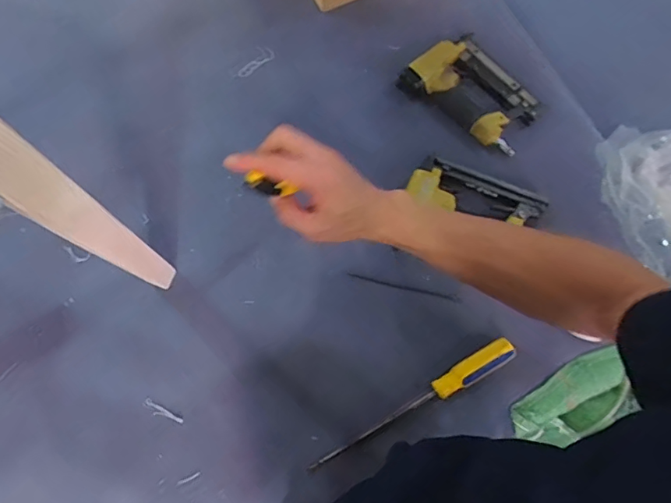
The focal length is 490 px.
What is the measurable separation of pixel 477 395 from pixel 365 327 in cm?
16.7

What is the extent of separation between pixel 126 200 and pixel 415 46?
0.515 metres

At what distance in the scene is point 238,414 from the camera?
626 mm

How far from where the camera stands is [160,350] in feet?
2.117

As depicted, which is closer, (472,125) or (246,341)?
(246,341)

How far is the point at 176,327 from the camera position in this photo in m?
0.650

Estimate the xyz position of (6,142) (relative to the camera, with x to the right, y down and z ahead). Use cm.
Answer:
(-20.6, -6.8, 28.8)

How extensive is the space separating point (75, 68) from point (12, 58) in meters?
0.093

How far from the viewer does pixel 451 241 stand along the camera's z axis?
45.4 cm

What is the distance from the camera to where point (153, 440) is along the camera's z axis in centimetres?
61.3

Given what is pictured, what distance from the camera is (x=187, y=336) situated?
64.8 centimetres

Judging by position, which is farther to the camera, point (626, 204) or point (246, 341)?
point (626, 204)

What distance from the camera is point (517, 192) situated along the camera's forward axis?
72.2 centimetres

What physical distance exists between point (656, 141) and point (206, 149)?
687 mm

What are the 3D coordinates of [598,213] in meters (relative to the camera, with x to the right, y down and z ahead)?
(0.372, -0.055, 0.736)

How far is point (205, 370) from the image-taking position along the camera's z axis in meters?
0.637

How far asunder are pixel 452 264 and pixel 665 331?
0.164 metres

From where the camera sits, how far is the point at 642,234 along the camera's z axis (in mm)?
730

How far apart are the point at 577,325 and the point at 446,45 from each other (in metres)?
0.499

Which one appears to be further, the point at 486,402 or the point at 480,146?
the point at 480,146

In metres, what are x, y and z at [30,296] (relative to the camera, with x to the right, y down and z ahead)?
(-0.434, 0.065, 0.660)
